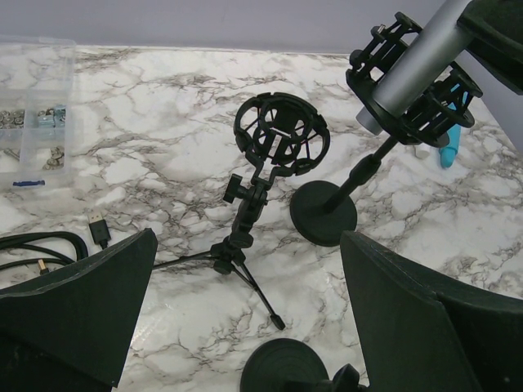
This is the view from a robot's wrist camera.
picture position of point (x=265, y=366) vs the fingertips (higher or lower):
lower
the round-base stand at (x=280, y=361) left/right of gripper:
right
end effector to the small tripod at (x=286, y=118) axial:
19 centimeters
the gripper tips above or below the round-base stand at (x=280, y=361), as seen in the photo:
above
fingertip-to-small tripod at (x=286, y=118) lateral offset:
right by 3 centimeters
